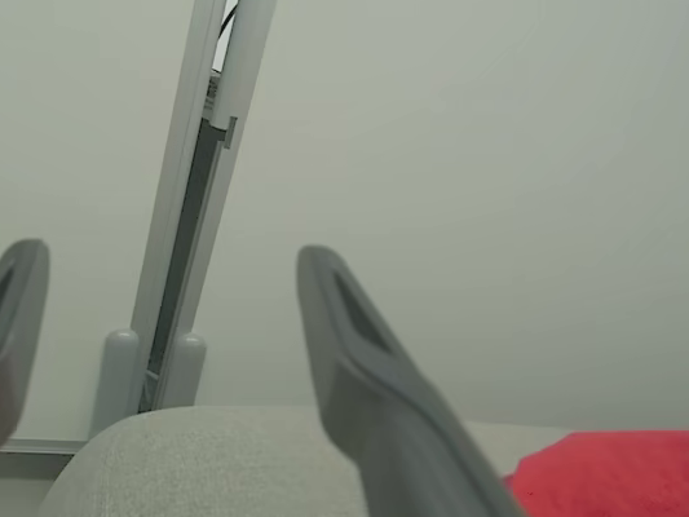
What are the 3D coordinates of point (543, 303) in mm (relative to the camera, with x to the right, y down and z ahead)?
(251, 57, 924)

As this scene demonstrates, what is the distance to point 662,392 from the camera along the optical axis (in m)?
1.108

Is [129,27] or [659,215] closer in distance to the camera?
[129,27]

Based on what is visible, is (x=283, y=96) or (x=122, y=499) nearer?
(x=122, y=499)

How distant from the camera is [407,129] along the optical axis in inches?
28.75

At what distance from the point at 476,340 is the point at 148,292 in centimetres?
44.7

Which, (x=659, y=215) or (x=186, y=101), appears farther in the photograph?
(x=659, y=215)

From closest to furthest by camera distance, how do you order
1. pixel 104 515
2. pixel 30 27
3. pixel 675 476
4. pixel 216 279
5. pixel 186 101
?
1. pixel 675 476
2. pixel 104 515
3. pixel 30 27
4. pixel 186 101
5. pixel 216 279

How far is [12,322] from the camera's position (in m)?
0.079

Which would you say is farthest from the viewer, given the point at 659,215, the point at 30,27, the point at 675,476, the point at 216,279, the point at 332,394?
the point at 659,215

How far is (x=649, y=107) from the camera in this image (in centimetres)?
84.8

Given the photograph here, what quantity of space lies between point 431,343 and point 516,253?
0.154 meters

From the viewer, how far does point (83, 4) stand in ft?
1.763

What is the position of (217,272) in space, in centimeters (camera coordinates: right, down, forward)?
(-14.4, 1.6, 71.4)

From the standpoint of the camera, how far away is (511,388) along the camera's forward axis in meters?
0.974

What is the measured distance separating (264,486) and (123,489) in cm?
8.3

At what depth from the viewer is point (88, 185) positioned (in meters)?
0.609

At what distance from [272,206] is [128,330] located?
8.57 inches

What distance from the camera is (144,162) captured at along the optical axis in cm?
62.4

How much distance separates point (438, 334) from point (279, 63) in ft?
1.378

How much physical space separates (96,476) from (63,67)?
382 millimetres

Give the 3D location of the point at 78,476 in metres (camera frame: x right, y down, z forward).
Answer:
(-0.170, 0.142, 0.387)

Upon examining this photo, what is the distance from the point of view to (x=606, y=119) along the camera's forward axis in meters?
0.830
